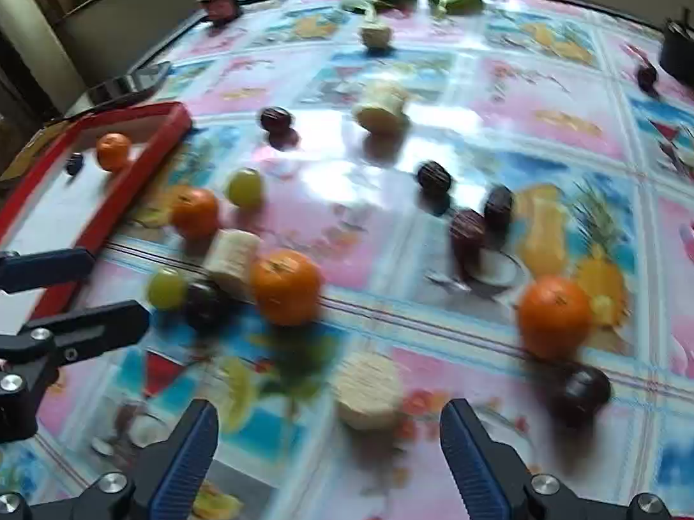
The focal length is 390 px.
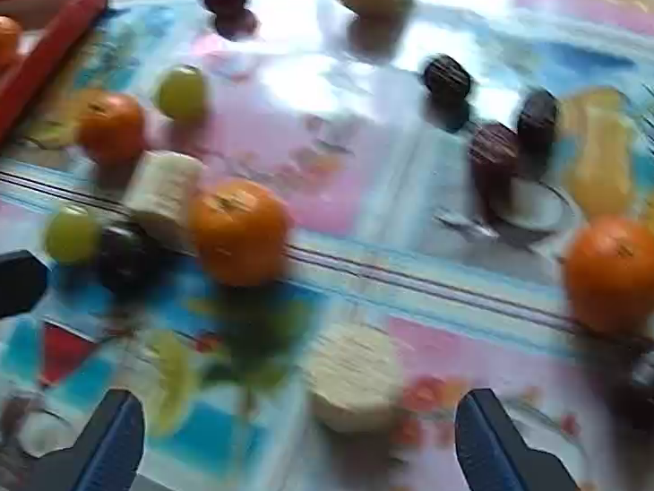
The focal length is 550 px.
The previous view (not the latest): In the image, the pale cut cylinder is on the left.
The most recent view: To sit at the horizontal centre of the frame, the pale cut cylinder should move right.
